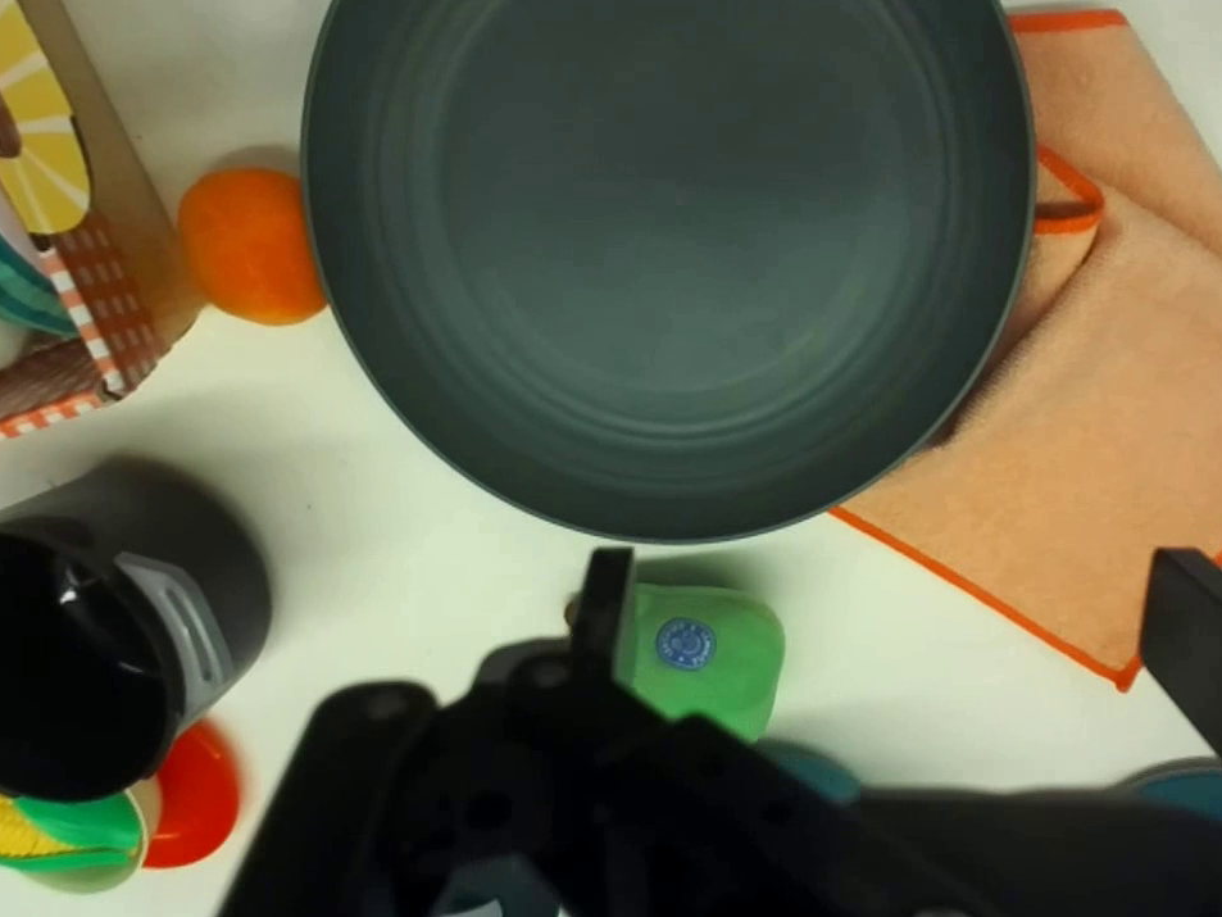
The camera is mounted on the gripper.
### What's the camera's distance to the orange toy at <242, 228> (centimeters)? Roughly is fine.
33 cm

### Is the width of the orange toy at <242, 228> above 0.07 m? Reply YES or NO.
NO

